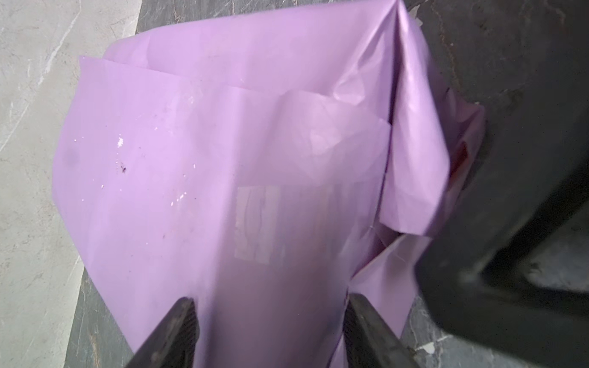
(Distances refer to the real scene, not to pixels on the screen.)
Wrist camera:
The distance separating point (24, 181) and point (447, 339) is roughly 42 cm.
The extra depth of point (35, 299) over point (112, 218) is 20 cm.
The estimated distance from point (185, 351) to point (112, 218) is 8 cm.
In camera coordinates, point (447, 339) has a depth of 12 cm.
The distance of point (220, 2) from point (523, 21) is about 22 cm.
Between point (220, 2) and point (523, 21), the object deeper in the scene is point (220, 2).
Point (24, 181) appears at a camera distance of 31 cm.
